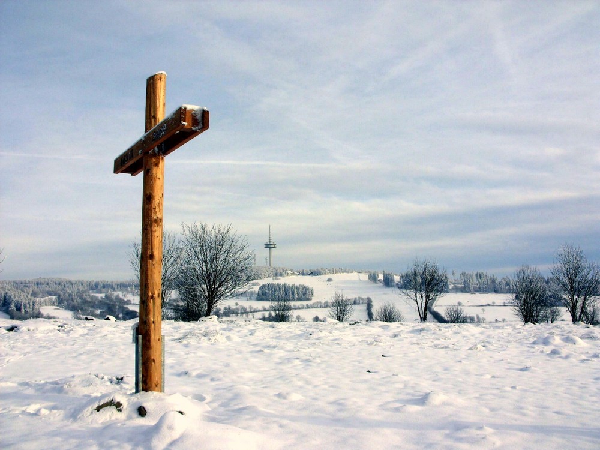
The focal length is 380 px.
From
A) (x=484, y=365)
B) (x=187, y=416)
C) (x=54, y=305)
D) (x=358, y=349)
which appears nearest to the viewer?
(x=187, y=416)

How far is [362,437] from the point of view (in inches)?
160

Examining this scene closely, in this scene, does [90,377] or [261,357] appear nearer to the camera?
[90,377]

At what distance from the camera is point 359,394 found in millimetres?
5930

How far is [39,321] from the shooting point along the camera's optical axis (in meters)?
15.4

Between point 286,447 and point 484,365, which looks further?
point 484,365

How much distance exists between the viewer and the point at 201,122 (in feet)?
15.0

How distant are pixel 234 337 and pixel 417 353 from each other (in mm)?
5457

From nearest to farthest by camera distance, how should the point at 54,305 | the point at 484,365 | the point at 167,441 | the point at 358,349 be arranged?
the point at 167,441, the point at 484,365, the point at 358,349, the point at 54,305

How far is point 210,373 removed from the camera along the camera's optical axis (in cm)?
730

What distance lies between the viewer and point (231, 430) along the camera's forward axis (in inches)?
154

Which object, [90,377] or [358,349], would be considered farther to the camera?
[358,349]

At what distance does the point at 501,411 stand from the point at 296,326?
1095 centimetres

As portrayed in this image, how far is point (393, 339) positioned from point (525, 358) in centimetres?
406

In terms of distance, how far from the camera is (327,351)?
33.3 ft

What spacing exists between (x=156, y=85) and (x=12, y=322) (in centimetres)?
1548

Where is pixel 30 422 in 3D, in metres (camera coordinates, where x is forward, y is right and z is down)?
(4.14, -2.92, 2.15)

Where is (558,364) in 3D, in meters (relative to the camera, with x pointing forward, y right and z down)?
(8.51, 5.77, 3.11)

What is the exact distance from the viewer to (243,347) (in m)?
10.5

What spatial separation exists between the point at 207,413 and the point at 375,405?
2287 millimetres

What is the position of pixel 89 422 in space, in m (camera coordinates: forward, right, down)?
(4.14, -2.29, 2.14)

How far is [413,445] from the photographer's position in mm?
3914

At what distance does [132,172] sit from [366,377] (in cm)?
550
